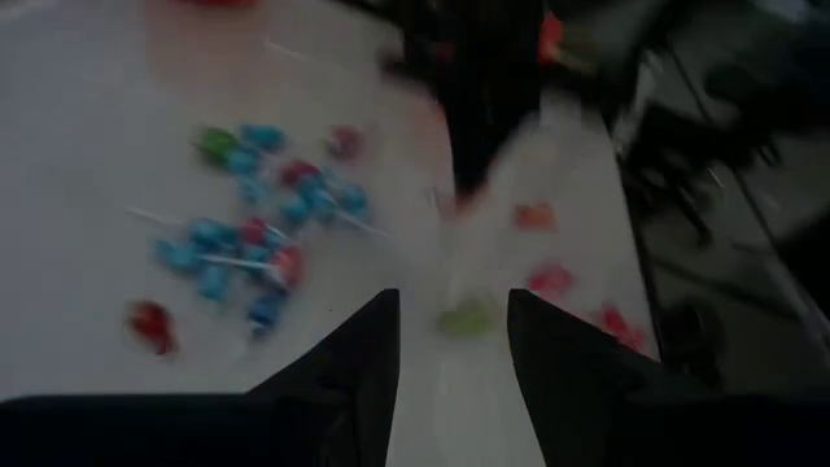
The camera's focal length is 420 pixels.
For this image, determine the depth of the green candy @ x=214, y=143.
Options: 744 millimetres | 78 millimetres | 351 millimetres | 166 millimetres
351 millimetres
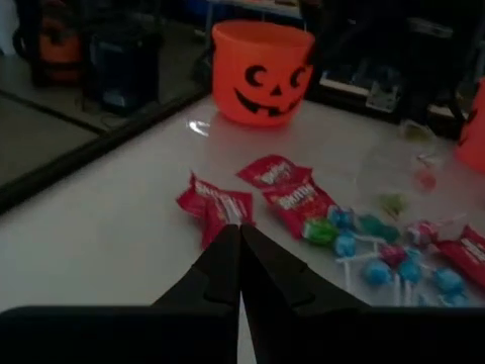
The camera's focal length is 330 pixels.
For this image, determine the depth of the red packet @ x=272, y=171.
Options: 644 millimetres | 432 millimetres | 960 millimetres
432 millimetres
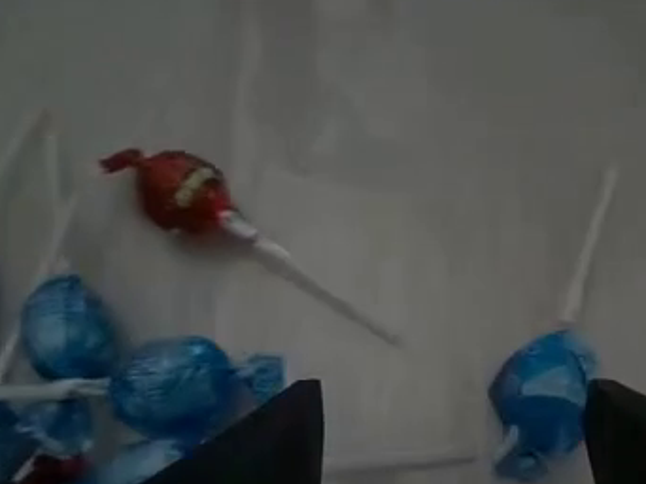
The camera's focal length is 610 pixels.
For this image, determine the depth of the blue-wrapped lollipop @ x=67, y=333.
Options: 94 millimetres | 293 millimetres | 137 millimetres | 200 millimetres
137 millimetres
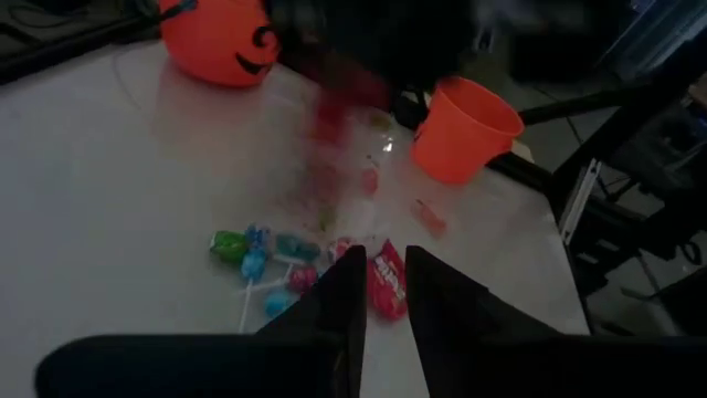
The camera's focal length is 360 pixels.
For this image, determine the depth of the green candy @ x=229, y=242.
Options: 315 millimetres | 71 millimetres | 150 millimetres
315 millimetres
